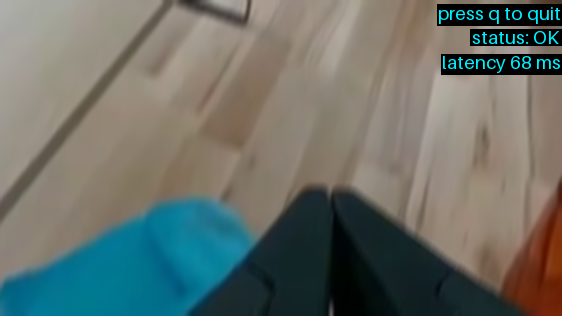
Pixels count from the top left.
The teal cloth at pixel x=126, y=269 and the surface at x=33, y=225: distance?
It's about 2.9 inches.
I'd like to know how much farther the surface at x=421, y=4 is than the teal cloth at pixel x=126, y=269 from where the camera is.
Something like 10.3 inches.
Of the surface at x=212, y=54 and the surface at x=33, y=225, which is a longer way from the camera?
The surface at x=212, y=54, it's more distant.
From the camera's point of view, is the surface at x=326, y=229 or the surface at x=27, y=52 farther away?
My answer is the surface at x=27, y=52.
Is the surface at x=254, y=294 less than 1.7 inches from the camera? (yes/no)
No
